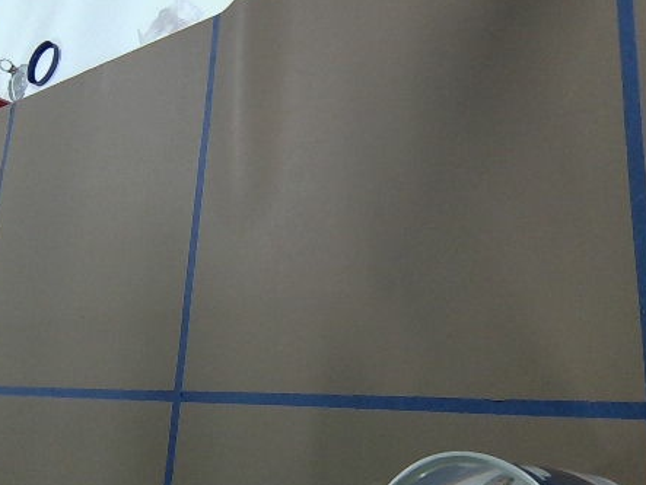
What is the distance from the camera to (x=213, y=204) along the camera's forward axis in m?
0.652

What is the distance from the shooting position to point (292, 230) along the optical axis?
1.919ft

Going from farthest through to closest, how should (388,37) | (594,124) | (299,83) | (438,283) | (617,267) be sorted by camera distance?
(299,83)
(388,37)
(438,283)
(594,124)
(617,267)

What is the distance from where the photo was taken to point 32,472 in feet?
2.351

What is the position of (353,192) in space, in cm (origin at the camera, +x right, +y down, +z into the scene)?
(2.5, -4.1, 55.5)

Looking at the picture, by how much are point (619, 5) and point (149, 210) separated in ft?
1.555

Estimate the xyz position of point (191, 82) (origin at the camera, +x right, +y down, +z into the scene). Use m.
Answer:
(-0.140, -0.171, 0.720)

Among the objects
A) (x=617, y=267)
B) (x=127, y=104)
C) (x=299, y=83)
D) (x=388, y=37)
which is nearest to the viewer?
(x=617, y=267)

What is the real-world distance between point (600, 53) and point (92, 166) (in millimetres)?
569

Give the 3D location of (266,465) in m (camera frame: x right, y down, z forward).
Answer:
(-0.046, 0.181, 0.539)

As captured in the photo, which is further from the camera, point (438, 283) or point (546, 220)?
point (438, 283)

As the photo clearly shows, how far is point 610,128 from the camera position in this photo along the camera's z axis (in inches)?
17.55

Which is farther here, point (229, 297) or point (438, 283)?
point (229, 297)

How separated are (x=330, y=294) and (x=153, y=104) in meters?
0.347

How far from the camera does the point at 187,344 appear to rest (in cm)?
62.7

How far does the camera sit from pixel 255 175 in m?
0.628

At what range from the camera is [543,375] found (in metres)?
0.431

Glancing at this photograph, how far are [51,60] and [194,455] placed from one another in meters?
0.814

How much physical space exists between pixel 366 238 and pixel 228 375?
175 mm

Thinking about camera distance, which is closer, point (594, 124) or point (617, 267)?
point (617, 267)

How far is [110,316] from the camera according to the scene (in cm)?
70.4

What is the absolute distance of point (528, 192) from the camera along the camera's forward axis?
1.534 feet

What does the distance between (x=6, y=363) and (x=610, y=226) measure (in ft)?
2.269
